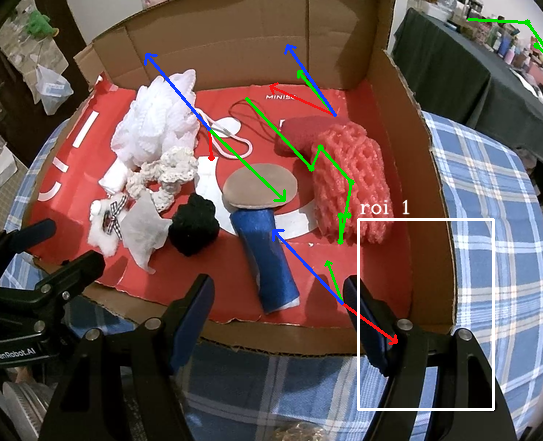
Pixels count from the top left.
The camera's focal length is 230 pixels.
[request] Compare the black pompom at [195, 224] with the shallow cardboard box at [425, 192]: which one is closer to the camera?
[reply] the shallow cardboard box
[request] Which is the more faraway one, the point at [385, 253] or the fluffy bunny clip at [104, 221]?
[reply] the fluffy bunny clip at [104, 221]
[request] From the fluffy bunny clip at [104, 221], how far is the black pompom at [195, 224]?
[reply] 0.114 m
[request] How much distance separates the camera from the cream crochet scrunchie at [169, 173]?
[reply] 0.153 m
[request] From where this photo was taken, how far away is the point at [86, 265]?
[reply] 0.100 m
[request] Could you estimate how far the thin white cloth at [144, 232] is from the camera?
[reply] 0.148 m
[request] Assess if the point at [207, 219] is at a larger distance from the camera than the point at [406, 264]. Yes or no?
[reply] yes
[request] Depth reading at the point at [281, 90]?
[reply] 0.235 m
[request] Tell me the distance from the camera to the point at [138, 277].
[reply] 0.154 m
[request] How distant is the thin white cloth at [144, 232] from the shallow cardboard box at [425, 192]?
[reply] 0.186 m
